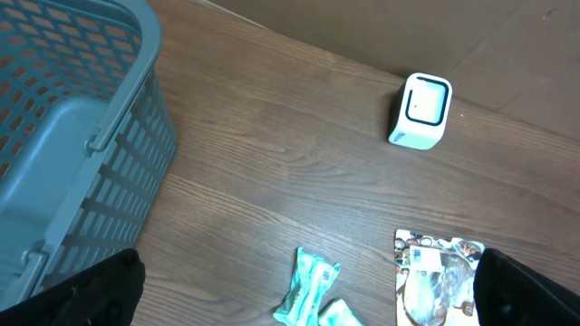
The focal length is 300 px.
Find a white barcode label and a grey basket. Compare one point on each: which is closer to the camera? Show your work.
White barcode label: at (426, 256), depth ≈ 52.9 cm
Grey basket: at (75, 217), depth ≈ 25.0 cm
Compare the depths: 25.0 < 52.9
Closer to the camera: grey basket
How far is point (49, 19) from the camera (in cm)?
35.8
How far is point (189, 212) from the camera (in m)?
0.514
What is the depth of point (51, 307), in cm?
6.2
